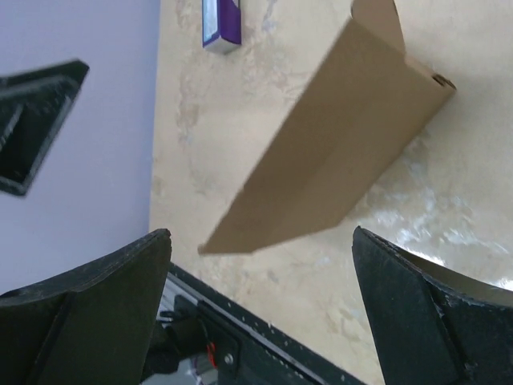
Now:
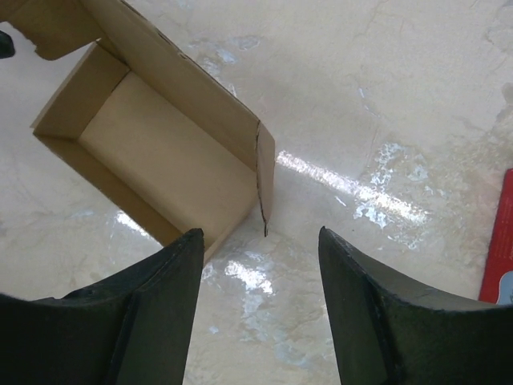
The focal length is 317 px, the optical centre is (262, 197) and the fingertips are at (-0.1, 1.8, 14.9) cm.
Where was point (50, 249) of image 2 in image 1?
[307, 291]
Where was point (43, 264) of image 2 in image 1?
[305, 303]
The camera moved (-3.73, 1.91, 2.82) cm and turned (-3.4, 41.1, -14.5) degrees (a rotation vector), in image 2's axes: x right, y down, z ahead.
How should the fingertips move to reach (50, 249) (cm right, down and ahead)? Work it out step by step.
Match in image 1: (307, 291)
Lens distortion: small, but there's too little parallax to triangulate reliably
Estimated depth ~ 30.6 cm
Right of the camera ~ -20.8 cm
Down from the camera ~ 5.1 cm
Offset = (right, down, depth) - fingertips = (-20.8, 5.1, 30.6) - (-0.1, 1.8, 14.9) = (-20.7, 3.3, 15.7) cm
Between the fingers? no
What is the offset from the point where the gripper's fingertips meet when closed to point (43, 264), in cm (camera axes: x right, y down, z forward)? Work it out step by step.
Match in image 1: (305, 303)
Lens distortion: small, but there's too little parallax to triangulate reliably
Estimated depth ~ 30.6 cm
Right of the camera ~ -21.5 cm
Down from the camera ~ 6.6 cm
Offset = (right, down, depth) - fingertips = (-21.5, 6.6, 30.6) - (-0.1, 1.8, 14.9) = (-21.4, 4.8, 15.7) cm
Between the fingers? no
